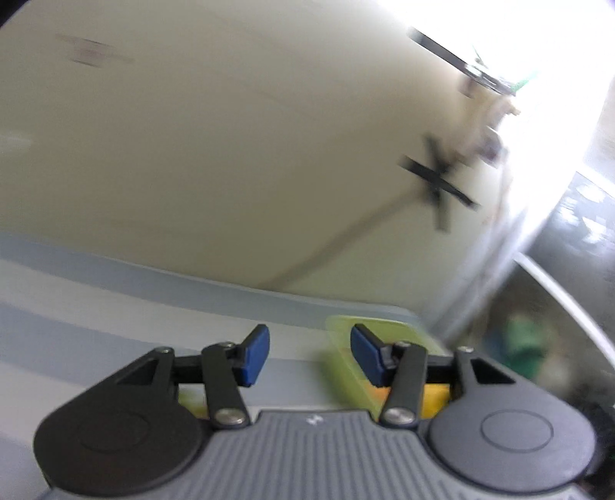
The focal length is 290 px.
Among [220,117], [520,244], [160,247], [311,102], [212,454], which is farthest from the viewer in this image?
[520,244]

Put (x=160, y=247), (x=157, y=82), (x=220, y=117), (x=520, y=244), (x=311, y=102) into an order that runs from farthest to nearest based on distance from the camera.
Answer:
(x=520, y=244), (x=160, y=247), (x=311, y=102), (x=220, y=117), (x=157, y=82)

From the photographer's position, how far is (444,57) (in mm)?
284

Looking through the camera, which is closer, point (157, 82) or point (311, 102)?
point (157, 82)

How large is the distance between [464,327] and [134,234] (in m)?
0.685

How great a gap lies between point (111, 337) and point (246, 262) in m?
0.205

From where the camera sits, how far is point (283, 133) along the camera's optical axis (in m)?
0.287

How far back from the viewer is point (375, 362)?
104 mm

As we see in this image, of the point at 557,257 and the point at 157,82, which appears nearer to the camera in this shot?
the point at 157,82

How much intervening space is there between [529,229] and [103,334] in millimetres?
754

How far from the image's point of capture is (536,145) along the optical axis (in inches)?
18.47

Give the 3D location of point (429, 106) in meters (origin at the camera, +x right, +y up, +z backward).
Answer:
(0.156, 0.215, -0.328)

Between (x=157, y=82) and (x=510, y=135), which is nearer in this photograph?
(x=157, y=82)

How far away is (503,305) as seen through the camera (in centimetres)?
55.2

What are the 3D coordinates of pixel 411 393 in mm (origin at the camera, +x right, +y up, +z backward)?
(25, -34, -67)

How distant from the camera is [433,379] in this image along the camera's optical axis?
9.2 centimetres

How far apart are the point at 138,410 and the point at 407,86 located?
39.3cm

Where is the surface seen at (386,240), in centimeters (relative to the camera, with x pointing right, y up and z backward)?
(11.6, 3.8, -45.6)

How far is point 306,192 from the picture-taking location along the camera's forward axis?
0.346 metres

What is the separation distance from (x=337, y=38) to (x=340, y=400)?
0.390 meters

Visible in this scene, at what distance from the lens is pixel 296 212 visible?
0.358 metres

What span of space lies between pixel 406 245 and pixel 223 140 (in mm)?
348

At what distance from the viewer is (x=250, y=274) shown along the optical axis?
1.275 ft
